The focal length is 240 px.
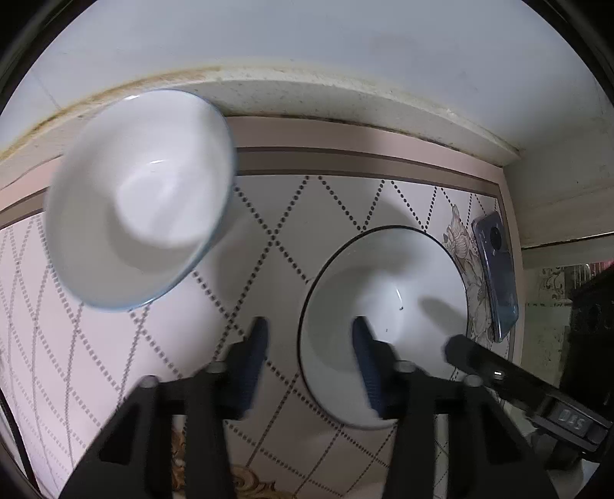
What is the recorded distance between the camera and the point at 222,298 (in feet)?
0.503

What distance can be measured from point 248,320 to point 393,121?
219mm

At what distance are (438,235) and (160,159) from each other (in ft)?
0.832

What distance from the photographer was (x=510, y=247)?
0.838 ft

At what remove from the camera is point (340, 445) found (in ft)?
0.556

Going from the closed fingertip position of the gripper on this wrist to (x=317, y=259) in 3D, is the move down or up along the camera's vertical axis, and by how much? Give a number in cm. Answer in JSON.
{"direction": "up", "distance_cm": 3.6}

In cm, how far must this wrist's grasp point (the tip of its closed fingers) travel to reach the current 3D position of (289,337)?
4.2

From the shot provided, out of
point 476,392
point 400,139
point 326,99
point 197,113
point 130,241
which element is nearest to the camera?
point 476,392

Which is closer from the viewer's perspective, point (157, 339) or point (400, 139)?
point (157, 339)

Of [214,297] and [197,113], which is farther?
[214,297]

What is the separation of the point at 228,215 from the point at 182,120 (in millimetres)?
75

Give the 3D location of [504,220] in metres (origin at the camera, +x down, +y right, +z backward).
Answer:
(-0.060, 0.289, -0.256)

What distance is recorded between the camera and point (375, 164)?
19.3cm

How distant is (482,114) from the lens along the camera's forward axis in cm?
16.9

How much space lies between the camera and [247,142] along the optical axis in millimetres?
162

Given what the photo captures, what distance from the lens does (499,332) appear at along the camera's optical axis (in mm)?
227

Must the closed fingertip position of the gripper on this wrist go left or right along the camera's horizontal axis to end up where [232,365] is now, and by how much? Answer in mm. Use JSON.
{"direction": "left", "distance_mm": 28}

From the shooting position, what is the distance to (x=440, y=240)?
21.1 cm

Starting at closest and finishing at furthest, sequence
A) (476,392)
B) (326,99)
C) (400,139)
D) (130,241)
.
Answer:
(476,392) < (130,241) < (326,99) < (400,139)

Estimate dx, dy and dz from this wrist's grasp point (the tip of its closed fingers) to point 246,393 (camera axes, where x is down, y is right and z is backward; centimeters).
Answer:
(1.2, -2.2, 5.9)

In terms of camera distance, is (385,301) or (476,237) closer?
(385,301)

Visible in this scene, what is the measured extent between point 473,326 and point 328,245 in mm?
204

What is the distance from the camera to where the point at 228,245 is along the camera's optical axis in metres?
0.157

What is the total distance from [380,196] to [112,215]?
22.3 centimetres

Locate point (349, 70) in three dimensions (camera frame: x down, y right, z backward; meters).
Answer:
(-0.149, 0.031, -0.137)

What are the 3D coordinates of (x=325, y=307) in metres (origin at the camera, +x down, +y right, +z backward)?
(0.033, 0.011, -0.164)

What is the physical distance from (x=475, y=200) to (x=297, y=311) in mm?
254
